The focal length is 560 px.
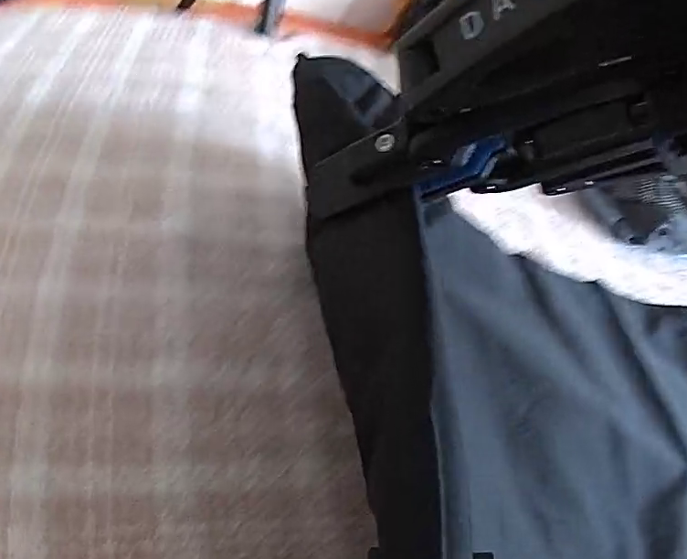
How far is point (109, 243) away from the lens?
0.252m

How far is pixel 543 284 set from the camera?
319mm

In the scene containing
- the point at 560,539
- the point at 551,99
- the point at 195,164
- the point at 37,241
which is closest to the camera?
the point at 551,99

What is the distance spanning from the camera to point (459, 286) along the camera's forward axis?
0.938 feet

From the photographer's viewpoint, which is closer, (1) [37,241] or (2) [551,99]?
(2) [551,99]

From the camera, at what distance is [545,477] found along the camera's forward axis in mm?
216

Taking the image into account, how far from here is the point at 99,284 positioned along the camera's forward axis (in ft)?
0.767

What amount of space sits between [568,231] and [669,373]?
127 mm

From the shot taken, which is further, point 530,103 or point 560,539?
point 560,539

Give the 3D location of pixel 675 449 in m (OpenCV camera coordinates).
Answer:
(0.182, 0.087, 0.260)

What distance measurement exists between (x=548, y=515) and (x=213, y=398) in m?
0.143

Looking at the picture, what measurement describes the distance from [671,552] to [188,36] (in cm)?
49.1

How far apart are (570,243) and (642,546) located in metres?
0.222

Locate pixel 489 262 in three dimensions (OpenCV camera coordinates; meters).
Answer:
(0.081, -0.011, 0.312)

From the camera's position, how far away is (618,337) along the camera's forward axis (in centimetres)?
31.3

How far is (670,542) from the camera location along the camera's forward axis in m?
0.212

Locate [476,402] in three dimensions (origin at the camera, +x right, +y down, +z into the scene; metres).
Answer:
(0.057, 0.052, 0.232)

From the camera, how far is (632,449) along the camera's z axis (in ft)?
0.810

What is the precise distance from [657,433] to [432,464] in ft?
0.735

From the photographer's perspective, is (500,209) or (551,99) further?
(500,209)

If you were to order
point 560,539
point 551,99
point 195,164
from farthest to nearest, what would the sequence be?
1. point 195,164
2. point 560,539
3. point 551,99

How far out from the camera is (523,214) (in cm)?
37.3

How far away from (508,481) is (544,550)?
0.032 meters
